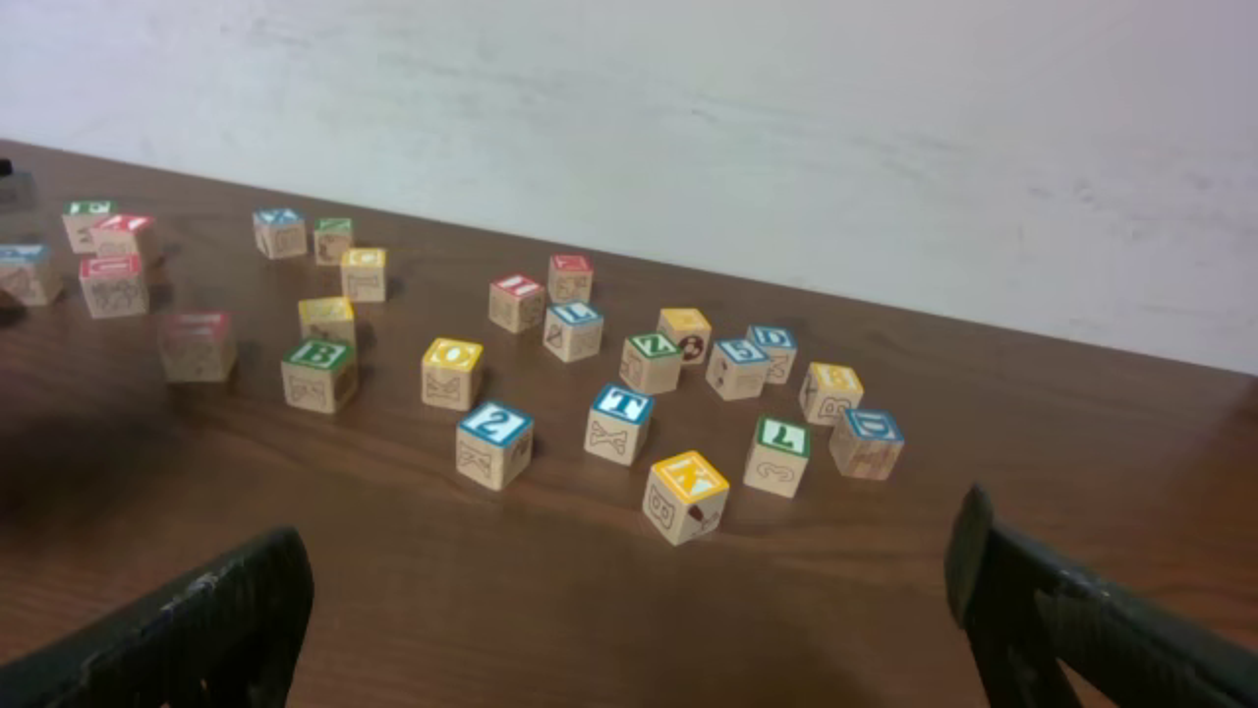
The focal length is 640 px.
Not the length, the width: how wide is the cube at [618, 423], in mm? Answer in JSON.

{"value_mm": 33}

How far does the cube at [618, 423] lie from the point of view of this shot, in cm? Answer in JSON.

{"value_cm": 35.0}

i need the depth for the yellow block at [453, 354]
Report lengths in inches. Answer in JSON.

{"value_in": 14.9}

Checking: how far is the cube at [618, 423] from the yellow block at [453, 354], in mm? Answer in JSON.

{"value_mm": 108}

